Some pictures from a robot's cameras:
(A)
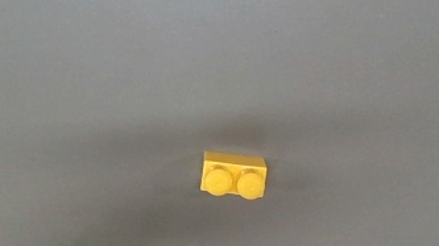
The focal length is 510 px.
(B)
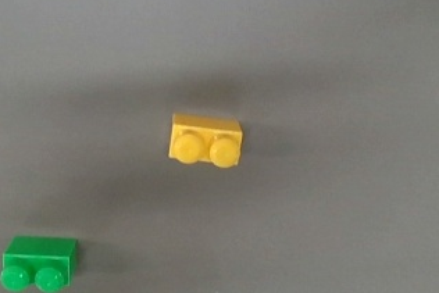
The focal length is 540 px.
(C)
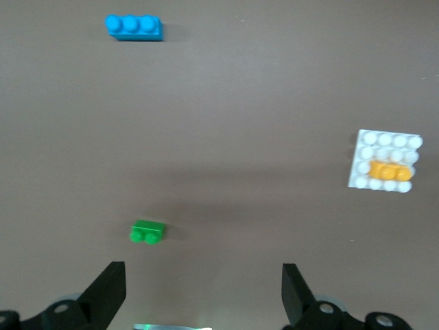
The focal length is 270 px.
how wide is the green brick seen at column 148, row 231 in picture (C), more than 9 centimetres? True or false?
False

